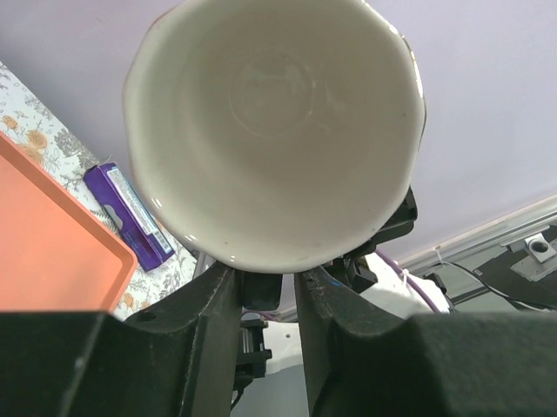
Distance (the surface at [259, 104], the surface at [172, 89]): 35 mm
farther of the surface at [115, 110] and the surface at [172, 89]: the surface at [115, 110]
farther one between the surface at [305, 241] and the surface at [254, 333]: the surface at [254, 333]
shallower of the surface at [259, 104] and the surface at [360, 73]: the surface at [360, 73]
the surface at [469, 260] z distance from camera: 757 mm
